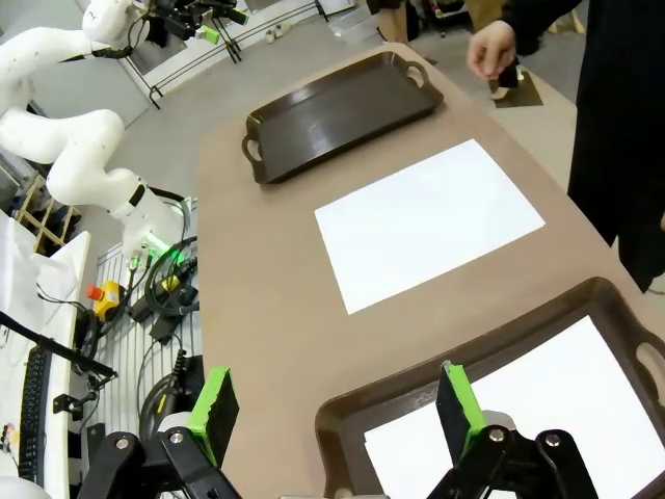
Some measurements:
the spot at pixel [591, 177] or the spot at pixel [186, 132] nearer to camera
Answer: The spot at pixel [591, 177].
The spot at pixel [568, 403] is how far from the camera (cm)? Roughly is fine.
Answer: 34 centimetres.
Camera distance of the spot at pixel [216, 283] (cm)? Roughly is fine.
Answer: 62 centimetres.
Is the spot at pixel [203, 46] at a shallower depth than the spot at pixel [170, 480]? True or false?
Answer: False.
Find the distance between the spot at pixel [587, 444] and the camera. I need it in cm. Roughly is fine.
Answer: 31 centimetres.
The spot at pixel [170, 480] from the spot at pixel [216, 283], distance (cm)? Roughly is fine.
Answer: 56 centimetres.
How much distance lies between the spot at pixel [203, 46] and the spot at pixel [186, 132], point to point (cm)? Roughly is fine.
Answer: 150 centimetres.
